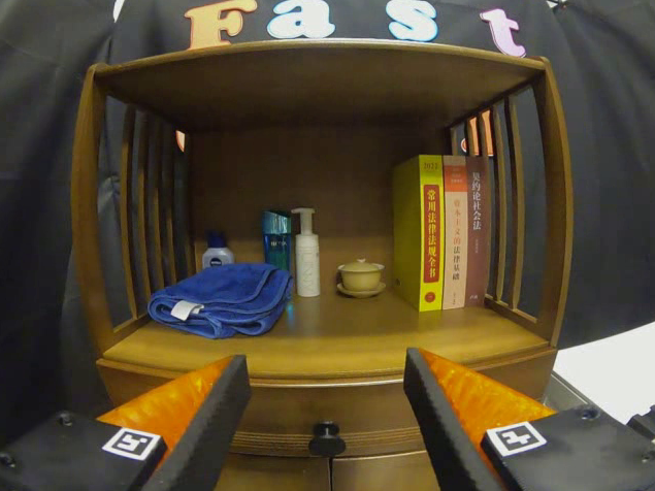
> the camera and the drawer at (324,410) less than 10 cm apart? (yes/no)
no
> Is the gap between the camera and point (105,249) smaller than 200 cm? (yes/no)
yes
> Which object lies further away from the lens, the small lidded cup at (361,274) or the folded blue towel at (222,299)?
the small lidded cup
